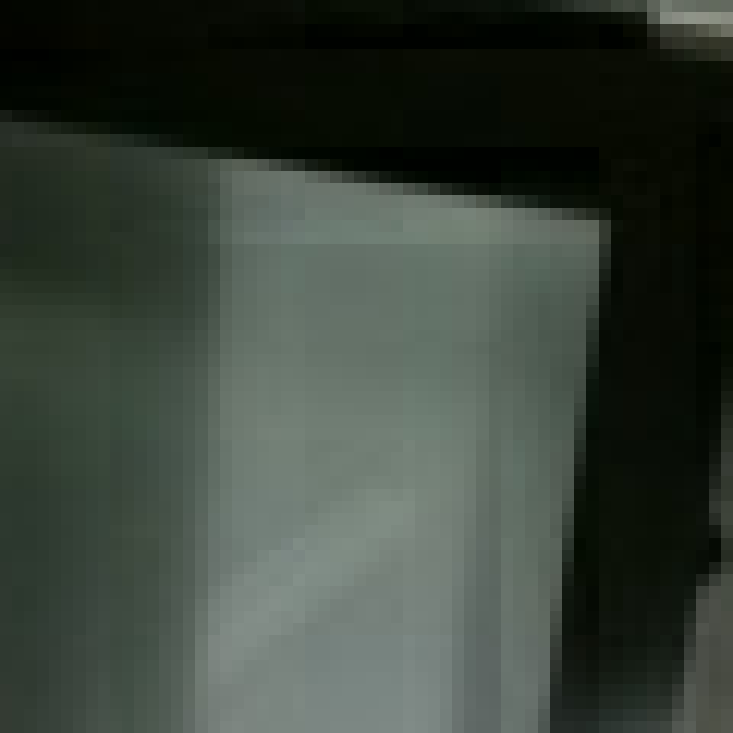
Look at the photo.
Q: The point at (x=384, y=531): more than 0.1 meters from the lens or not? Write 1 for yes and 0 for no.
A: 1
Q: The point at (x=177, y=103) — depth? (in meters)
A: 0.231 meters
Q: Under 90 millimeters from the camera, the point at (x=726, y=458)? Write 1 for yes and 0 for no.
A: 0
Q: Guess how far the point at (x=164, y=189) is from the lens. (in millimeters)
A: 283 millimeters
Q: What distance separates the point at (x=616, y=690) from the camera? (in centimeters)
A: 23.1 centimeters
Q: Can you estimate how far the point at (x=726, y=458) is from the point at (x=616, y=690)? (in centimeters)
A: 3.5 centimeters
